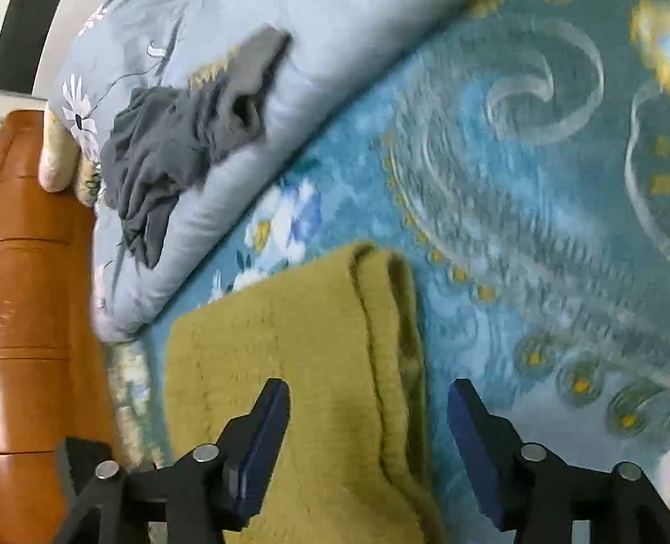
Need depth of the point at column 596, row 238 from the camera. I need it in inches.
4.6 in.
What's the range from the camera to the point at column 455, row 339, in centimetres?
16.1 cm.
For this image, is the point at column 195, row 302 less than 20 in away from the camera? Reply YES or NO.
YES.
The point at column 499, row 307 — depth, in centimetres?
14.6 cm.
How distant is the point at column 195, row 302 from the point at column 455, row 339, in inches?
12.8 in.
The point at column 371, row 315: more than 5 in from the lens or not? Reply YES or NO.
YES.
